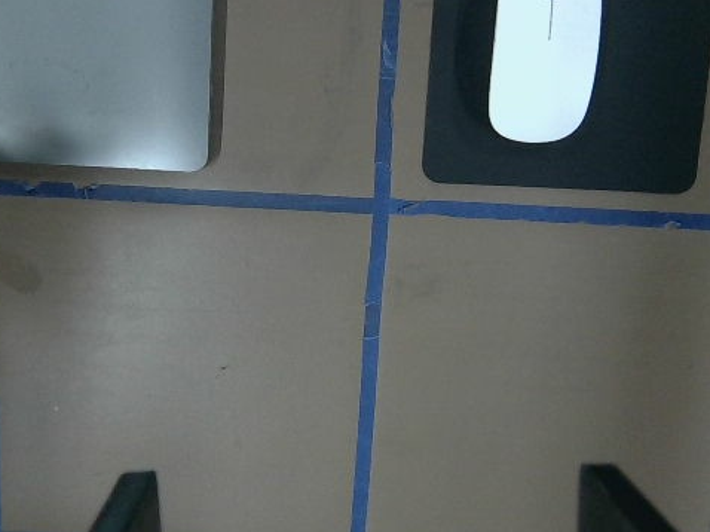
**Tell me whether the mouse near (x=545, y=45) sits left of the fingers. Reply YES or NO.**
NO

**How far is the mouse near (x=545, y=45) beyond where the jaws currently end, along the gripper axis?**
0.24m

